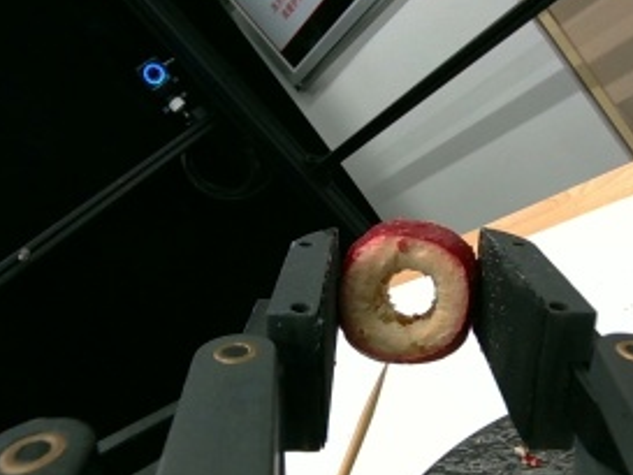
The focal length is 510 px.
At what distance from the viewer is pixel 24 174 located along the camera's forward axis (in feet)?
3.87

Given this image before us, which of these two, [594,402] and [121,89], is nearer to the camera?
[594,402]

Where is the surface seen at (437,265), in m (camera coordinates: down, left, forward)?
(0.005, -0.024, 0.097)

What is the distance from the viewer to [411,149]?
156.1 cm

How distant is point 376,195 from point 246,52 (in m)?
0.62

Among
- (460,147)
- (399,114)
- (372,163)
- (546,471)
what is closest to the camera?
(546,471)

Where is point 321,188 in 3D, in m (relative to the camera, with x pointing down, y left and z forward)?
(-0.138, -0.018, 1.444)

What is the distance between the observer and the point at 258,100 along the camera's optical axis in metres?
1.39

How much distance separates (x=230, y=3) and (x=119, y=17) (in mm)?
329

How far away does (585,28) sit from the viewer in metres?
1.18

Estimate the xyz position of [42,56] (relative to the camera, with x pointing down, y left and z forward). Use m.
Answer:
(-0.427, 0.640, 1.264)

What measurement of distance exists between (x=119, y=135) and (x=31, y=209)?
0.922ft

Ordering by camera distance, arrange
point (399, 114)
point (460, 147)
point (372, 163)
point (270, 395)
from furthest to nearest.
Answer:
point (372, 163), point (460, 147), point (399, 114), point (270, 395)

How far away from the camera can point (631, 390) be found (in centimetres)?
5.7

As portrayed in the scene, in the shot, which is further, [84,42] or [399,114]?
[84,42]

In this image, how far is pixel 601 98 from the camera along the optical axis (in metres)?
1.23

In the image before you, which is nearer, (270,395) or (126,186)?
(270,395)

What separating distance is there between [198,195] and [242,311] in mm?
332

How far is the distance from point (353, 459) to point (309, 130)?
3.858 feet

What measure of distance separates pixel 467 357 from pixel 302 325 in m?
0.30

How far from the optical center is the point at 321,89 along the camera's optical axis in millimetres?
1578

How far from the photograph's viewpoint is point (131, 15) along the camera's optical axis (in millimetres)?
1388

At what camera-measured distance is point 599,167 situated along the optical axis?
4.318ft
